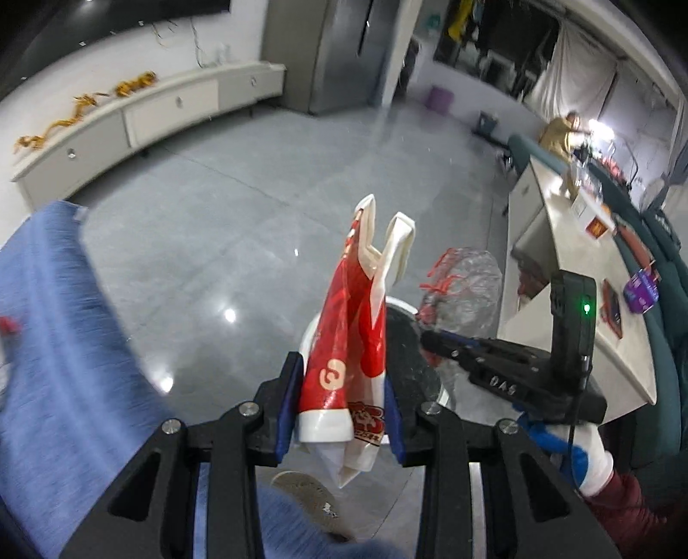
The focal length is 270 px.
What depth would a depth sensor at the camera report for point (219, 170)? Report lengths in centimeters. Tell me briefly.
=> From the lens, point (219, 170) is about 104.7 cm away.
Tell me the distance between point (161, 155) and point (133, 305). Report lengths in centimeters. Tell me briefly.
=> The estimated distance from point (133, 305) to point (161, 155) is 100.1 cm.
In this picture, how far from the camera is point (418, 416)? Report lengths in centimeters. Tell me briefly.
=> Seen from the camera, point (418, 416) lies at a depth of 7.5 cm.
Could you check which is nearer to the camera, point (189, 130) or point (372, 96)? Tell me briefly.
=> Of the two, point (189, 130) and point (372, 96), the one nearest the camera is point (189, 130).
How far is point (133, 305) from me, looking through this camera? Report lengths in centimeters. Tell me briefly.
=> Looking through the camera, point (133, 305) is about 60.9 cm away.
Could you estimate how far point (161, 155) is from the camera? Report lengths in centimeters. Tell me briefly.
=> The estimated depth of point (161, 155) from the camera is 108.0 cm.
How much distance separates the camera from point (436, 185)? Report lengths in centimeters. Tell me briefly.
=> From the viewpoint of this photo, point (436, 185) is 132.6 cm away.
